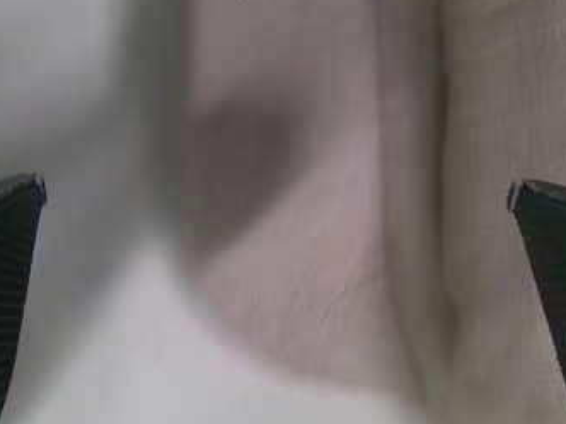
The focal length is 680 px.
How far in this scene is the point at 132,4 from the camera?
139mm

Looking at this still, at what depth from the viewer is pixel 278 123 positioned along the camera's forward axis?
148mm

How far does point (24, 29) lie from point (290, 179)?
0.211ft

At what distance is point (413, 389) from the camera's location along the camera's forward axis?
0.17 metres

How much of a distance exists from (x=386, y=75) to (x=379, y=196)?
0.100 feet

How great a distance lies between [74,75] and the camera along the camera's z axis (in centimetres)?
12.9

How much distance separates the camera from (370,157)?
0.16 meters

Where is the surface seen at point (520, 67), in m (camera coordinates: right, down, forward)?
(0.049, -0.031, 0.148)

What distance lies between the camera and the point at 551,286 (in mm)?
101

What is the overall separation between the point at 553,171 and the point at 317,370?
0.06 metres

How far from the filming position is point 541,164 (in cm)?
14.3

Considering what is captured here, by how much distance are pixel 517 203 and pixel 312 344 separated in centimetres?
6.0

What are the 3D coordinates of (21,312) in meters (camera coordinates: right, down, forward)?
(-0.036, 0.014, 0.089)

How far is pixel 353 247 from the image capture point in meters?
0.16

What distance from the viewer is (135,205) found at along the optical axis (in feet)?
0.43

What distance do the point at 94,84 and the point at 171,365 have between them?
58 millimetres

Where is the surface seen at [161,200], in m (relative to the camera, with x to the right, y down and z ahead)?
(-0.025, -0.002, 0.137)
